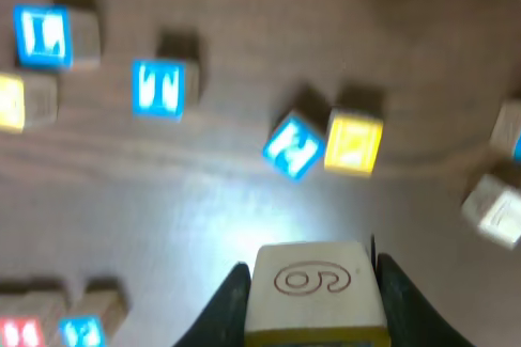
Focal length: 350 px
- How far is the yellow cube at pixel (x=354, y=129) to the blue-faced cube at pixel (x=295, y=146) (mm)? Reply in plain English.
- Measured point to point, the yellow cube at pixel (x=354, y=129) and the blue-faced cube at pixel (x=295, y=146) are 37 mm apart.
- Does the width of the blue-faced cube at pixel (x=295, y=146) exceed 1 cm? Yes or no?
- yes
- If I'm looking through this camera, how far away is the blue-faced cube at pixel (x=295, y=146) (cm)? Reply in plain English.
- The range from the camera to the blue-faced cube at pixel (x=295, y=146) is 21.1 cm.
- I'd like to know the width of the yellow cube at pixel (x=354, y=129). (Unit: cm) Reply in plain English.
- A gripper closing on the yellow cube at pixel (x=354, y=129) needs an opening of about 3.0 cm.
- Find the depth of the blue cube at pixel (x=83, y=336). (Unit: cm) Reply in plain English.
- The depth of the blue cube at pixel (x=83, y=336) is 26.1 cm.
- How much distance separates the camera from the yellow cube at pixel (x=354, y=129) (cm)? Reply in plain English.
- The range from the camera to the yellow cube at pixel (x=354, y=129) is 20.7 cm.
